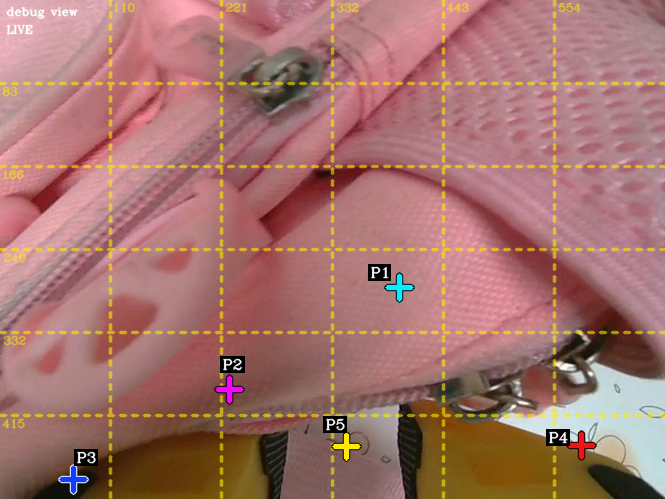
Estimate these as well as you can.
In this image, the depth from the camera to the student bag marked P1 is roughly 5.8 cm.
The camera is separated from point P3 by 6.1 cm.
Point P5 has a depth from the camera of 16.8 cm.
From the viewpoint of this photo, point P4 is 16.8 cm away.
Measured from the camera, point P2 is 6.2 cm away.
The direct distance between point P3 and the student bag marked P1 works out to 5.1 cm.
